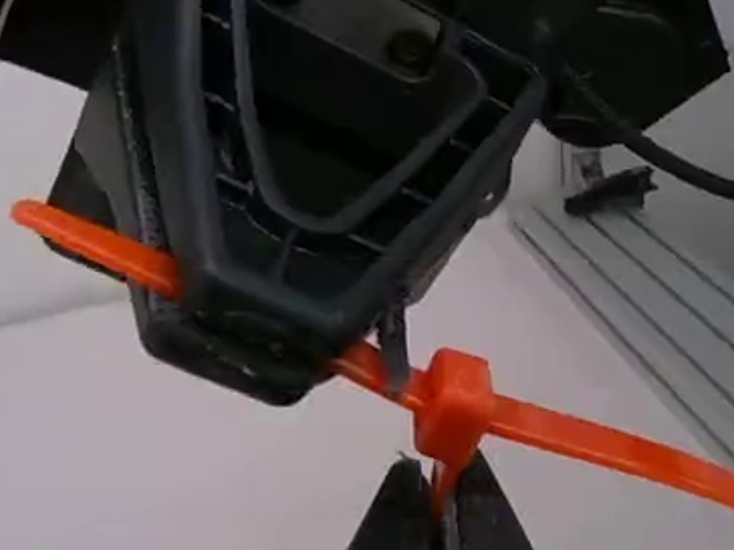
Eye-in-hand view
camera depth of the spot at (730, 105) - 930 mm
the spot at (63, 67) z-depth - 171 mm
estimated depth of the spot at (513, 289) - 793 mm
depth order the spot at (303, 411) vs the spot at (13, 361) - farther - The spot at (13, 361)
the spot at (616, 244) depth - 782 mm
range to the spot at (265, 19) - 118 mm
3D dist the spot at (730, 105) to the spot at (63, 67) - 933 mm
